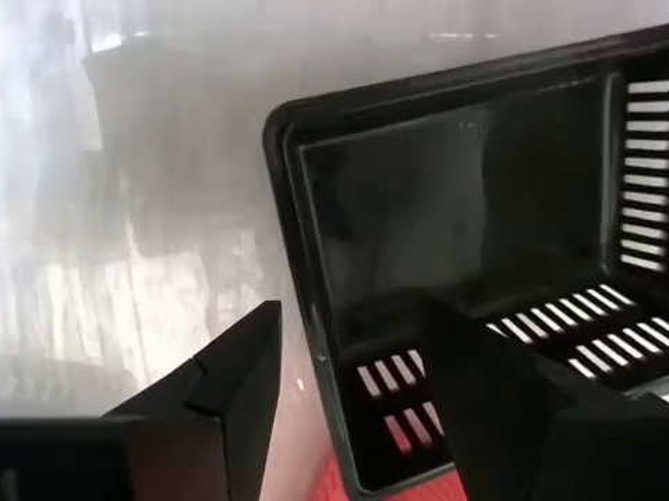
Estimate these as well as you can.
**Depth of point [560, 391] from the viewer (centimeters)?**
about 6 cm

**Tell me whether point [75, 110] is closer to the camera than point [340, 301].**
yes

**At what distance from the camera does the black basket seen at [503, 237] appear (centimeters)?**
about 18 cm

